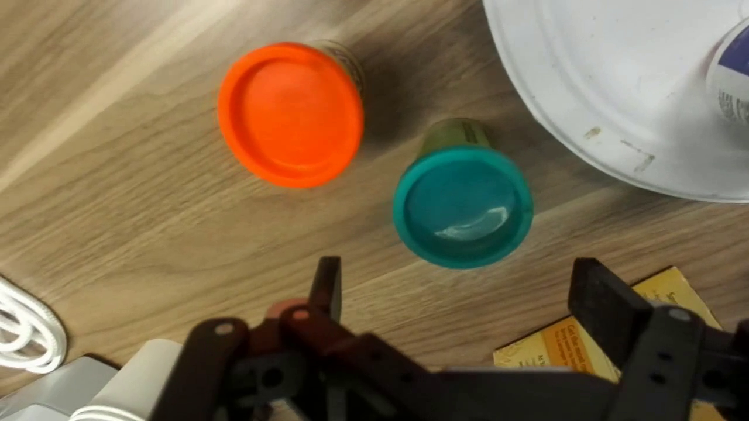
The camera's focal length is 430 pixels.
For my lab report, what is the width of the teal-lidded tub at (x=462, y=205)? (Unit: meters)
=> Approximately 0.050 meters
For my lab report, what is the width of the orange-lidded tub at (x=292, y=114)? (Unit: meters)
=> Approximately 0.051 meters
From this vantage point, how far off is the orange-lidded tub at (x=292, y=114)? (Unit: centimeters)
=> Approximately 15.1 centimeters
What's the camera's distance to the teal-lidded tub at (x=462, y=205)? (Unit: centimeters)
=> Approximately 16.0 centimeters
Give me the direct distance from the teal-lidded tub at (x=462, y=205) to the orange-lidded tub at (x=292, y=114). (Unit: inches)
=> Approximately 2.7 inches
